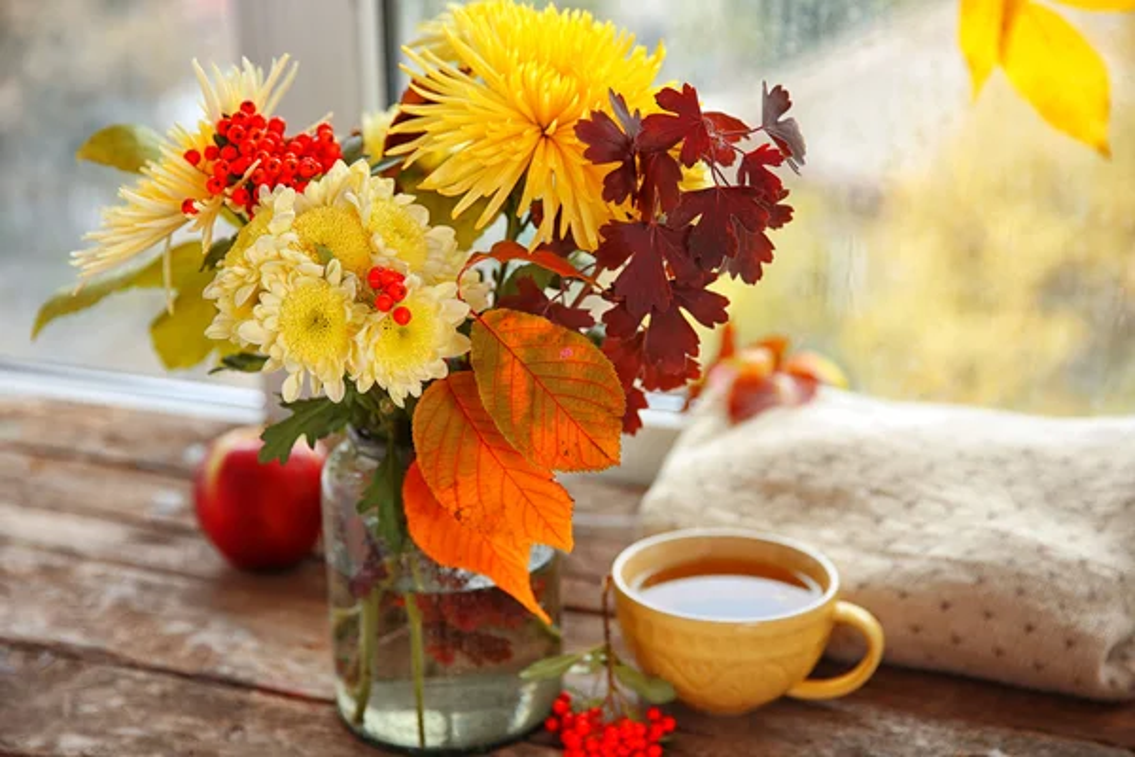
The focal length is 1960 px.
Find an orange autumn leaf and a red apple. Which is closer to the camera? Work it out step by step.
Orange autumn leaf: at (485, 470), depth ≈ 75.8 cm
Red apple: at (258, 502), depth ≈ 104.7 cm
Compare the depths: 75.8 < 104.7
Closer: orange autumn leaf
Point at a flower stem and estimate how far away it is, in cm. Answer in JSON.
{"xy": [417, 651], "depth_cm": 85.4}
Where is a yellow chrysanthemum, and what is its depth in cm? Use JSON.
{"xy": [178, 175], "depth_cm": 77.7}
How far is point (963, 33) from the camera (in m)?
1.080
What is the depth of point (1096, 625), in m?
0.894
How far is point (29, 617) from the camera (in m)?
1.019
